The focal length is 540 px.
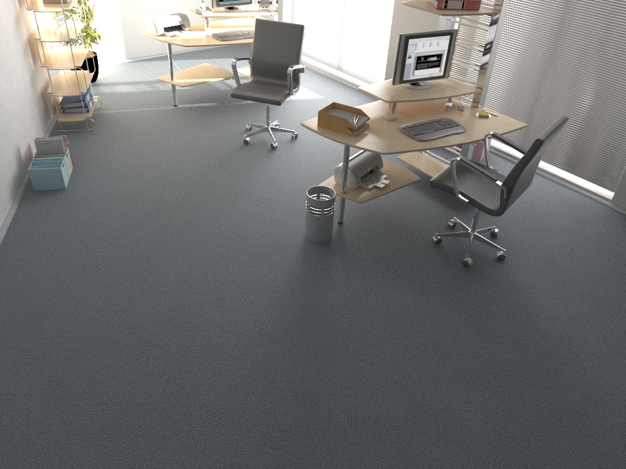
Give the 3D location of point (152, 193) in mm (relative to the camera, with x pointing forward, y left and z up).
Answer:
(4449, 1317, 339)

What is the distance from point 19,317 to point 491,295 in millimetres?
2951

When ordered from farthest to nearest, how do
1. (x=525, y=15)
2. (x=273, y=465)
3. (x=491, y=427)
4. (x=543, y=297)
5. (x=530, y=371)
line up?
(x=525, y=15), (x=543, y=297), (x=530, y=371), (x=491, y=427), (x=273, y=465)

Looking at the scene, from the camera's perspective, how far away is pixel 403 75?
408 cm

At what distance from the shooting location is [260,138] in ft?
17.7

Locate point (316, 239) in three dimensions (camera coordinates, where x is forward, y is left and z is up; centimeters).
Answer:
(397, -2, -3)

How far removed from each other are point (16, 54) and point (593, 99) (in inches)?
191

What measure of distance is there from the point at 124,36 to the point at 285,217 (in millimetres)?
4239

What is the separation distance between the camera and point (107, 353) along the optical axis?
3030 millimetres

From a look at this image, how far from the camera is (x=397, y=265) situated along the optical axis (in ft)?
12.5

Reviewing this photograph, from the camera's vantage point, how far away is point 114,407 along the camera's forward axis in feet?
8.99

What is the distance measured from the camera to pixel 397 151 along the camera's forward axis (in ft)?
12.0

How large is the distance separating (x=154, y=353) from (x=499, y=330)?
2.05m

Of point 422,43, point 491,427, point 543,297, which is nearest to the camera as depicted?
point 491,427

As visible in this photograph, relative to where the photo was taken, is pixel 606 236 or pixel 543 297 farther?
pixel 606 236

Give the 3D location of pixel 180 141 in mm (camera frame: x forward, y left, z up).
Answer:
(5249, 1281, 897)

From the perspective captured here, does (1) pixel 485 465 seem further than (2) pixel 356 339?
No

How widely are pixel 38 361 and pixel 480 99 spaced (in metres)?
3.61

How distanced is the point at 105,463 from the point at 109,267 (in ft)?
4.86

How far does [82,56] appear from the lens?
5.25 m

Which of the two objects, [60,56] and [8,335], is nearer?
[8,335]

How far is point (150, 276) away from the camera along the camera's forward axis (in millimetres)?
3590

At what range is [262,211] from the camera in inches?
169
